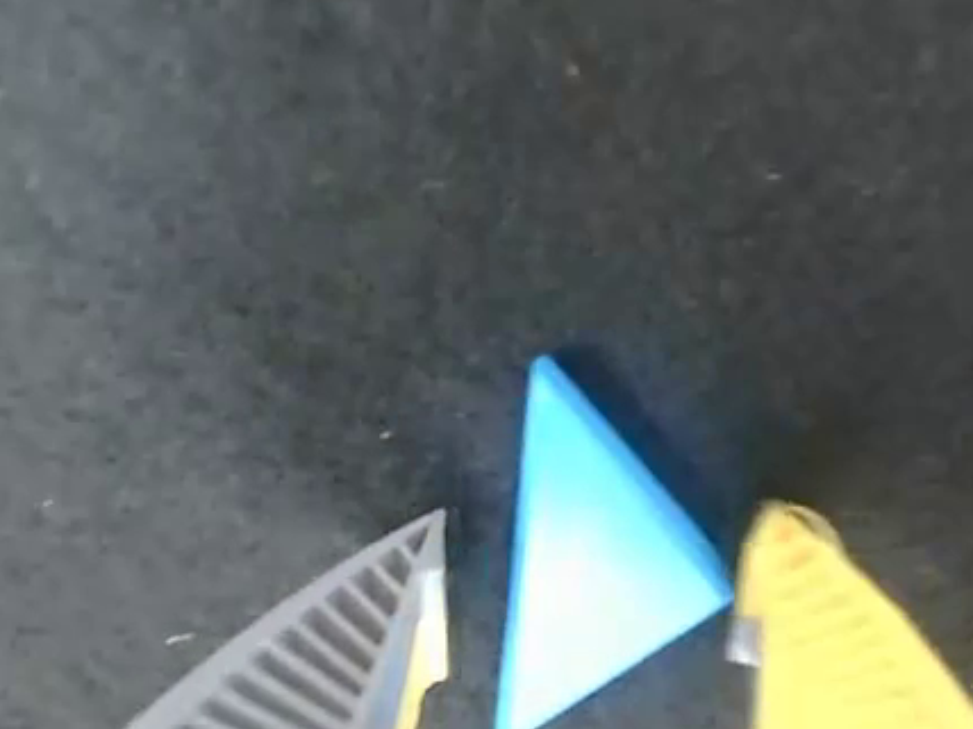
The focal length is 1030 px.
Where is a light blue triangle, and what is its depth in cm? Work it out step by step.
Position in the image: (580, 555)
Opposite edges: (512, 551), (723, 571)
Apparent size = √((723 − 512)² + (571 − 551)²) = 212 px
Real size ≈ 2.4 cm
Depth = focal length × real size ÷ apparent size = 1030 × 2.4 ÷ 212 = 11.7 cm
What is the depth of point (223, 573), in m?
0.121
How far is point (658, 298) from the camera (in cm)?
10.6
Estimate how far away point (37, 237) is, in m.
0.105
